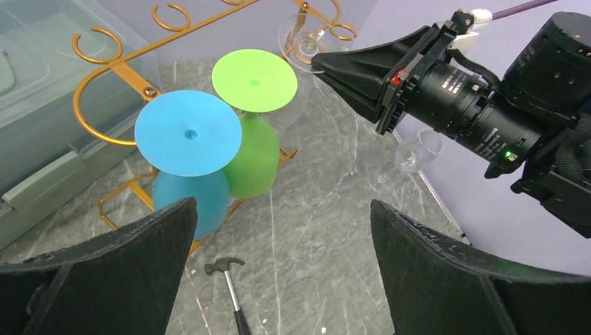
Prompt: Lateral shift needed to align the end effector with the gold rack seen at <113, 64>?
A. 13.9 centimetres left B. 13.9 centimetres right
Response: A

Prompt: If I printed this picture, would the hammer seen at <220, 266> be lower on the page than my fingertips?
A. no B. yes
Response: B

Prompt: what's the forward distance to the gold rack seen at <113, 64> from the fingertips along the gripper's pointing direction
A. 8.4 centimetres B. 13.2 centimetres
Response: B

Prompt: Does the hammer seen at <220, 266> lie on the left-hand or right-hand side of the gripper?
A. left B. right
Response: A

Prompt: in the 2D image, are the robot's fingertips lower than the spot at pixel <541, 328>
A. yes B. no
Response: B

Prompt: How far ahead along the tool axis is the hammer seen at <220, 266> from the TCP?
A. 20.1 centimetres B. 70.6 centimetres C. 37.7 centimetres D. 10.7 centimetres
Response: D

